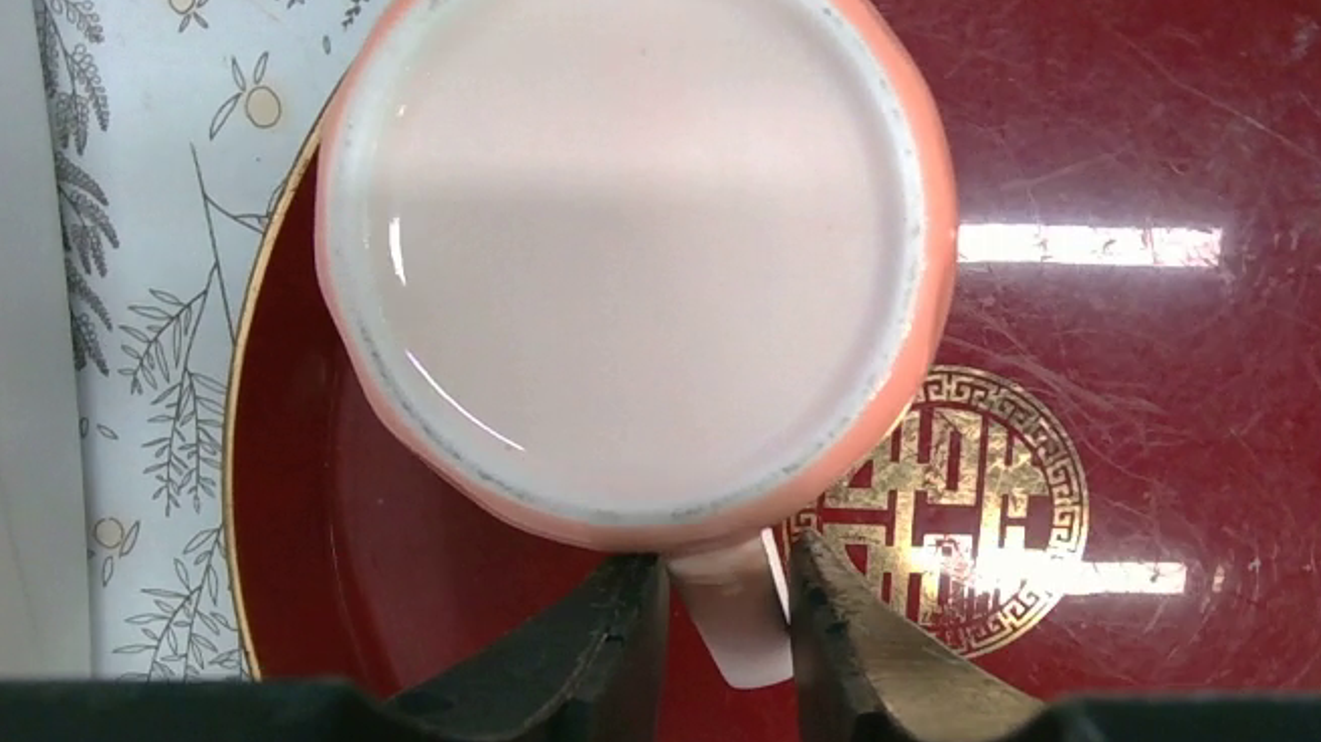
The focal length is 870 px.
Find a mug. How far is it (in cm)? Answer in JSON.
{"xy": [636, 174], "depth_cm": 9.8}
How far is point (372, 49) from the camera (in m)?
0.099
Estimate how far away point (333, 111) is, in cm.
10.0
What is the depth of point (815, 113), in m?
0.096
